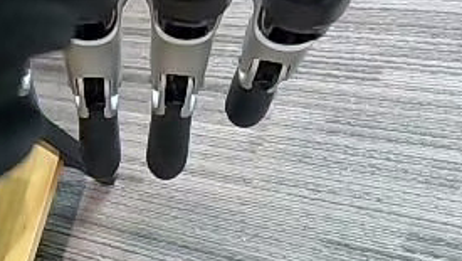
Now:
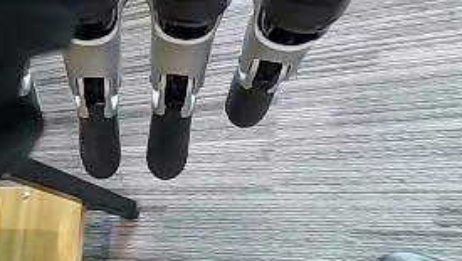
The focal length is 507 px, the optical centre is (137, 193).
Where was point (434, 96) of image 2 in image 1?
[426, 124]
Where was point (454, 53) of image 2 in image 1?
[454, 85]
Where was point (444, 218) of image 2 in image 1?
[411, 243]
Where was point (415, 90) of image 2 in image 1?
[410, 114]
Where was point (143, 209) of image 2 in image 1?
[119, 179]
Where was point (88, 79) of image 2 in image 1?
on the gripper
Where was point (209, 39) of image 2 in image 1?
on the gripper
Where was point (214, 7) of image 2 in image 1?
on the gripper
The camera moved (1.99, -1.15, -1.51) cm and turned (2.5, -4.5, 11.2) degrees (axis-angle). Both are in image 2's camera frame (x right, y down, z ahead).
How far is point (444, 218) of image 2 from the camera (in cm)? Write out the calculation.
Match in image 1: (411, 243)
Lens distortion: small
Corrected for the turn = (411, 243) rotated by (-2.5, 4.5, -11.2) degrees = (473, 207)
Parallax in x = 473 - 444 = 29 px
Pixels from centre = 473 - 137 = 336 px
Depth = (focal length * move right - pixels from centre * move ahead) / parallax = (507 * 1.99 - 336 * (-1.51)) / 29 = (1008.93 - (-507.36)) / 29 = 1516.29 / 29 = 52.3 cm
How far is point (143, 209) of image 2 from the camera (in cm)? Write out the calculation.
Match in image 1: (119, 179)
Lens distortion: small
Corrected for the turn = (119, 179) rotated by (-2.5, 4.5, -11.2) degrees = (158, 201)
Parallax in x = 158 - 143 = 15 px
Pixels from centre = 158 - 137 = 21 px
Depth = (focal length * move right - pixels from centre * move ahead) / parallax = (507 * 1.99 - 21 * (-1.51)) / 15 = (1008.93 - (-31.71)) / 15 = 1040.64 / 15 = 69.4 cm
